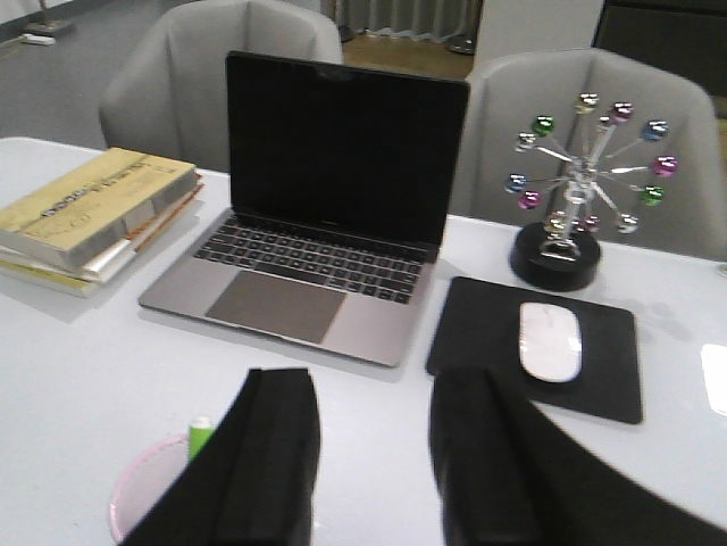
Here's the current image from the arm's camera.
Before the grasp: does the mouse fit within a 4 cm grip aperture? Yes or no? no
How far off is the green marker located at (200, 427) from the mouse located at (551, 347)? about 35.7 cm
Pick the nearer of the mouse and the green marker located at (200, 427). the green marker
